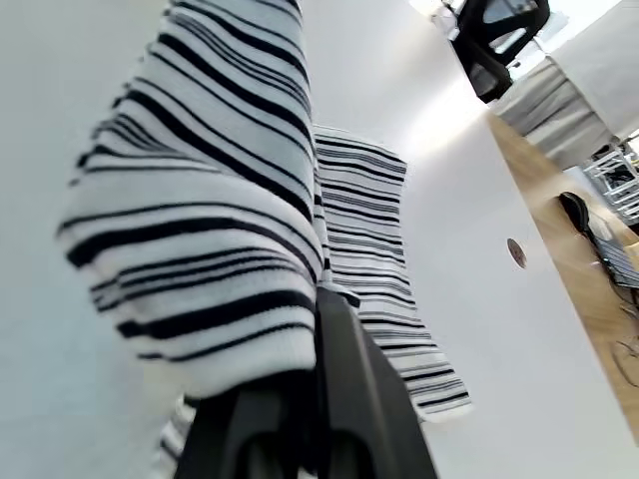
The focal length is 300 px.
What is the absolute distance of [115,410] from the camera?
128 millimetres

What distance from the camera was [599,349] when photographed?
438mm

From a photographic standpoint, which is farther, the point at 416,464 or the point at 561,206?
the point at 561,206

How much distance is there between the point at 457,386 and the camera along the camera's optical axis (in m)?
0.230

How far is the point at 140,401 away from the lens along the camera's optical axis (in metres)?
0.133

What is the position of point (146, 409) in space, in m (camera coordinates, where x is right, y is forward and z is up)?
(-0.075, 0.133, -0.066)

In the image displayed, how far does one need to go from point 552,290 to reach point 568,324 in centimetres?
4.7

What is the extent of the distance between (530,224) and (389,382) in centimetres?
53.7

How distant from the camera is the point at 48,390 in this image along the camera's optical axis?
119 millimetres

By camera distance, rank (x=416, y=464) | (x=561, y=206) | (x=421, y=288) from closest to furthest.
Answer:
(x=416, y=464)
(x=421, y=288)
(x=561, y=206)

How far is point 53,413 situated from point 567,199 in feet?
2.968

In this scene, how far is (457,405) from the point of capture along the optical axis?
22.2cm

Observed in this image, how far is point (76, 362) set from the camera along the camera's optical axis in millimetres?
127

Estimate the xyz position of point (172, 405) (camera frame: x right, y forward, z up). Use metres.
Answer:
(-0.066, 0.138, -0.066)

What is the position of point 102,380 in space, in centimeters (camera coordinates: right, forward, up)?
(-9.2, 12.9, -5.1)

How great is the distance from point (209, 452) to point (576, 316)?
1.731ft

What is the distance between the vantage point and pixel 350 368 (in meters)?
0.062

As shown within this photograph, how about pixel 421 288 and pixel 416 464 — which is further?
pixel 421 288

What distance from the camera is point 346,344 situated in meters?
0.063

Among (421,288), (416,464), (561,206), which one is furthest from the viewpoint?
(561,206)

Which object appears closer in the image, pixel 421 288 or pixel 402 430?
pixel 402 430
